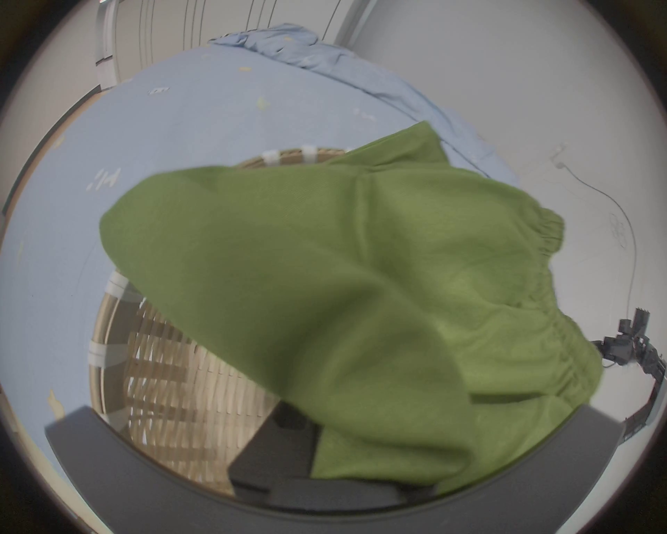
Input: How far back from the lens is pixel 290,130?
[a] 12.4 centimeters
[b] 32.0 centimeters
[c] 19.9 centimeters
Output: [c] 19.9 centimeters
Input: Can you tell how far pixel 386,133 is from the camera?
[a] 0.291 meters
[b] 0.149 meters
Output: [a] 0.291 meters
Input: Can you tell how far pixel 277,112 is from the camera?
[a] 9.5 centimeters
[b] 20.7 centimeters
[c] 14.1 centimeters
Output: [b] 20.7 centimeters
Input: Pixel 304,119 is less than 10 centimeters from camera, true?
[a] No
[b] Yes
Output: [a] No
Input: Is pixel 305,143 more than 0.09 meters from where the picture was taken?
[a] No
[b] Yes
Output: [b] Yes
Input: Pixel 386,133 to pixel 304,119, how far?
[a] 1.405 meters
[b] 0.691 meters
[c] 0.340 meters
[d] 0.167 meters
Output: [d] 0.167 meters
